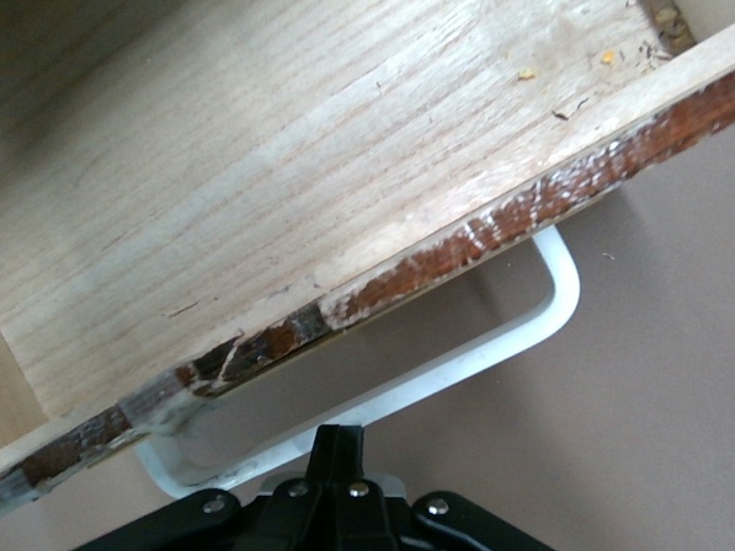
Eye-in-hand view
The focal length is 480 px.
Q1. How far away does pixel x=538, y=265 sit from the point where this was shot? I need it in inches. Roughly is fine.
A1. 11

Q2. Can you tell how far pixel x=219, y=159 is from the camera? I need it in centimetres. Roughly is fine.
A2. 19

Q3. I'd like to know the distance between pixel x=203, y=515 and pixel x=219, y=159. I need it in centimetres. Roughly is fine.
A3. 13

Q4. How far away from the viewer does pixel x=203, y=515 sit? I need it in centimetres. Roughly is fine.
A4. 11

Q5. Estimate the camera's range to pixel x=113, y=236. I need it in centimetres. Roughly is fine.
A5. 20

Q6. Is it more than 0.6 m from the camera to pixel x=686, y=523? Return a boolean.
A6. False

